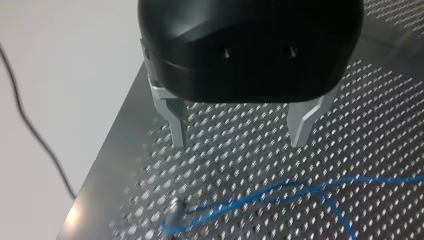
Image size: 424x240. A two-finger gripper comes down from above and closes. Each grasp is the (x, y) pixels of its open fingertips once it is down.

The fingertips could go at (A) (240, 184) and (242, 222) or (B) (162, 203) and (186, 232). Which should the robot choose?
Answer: B

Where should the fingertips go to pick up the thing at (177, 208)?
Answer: [[174, 236], [176, 195]]

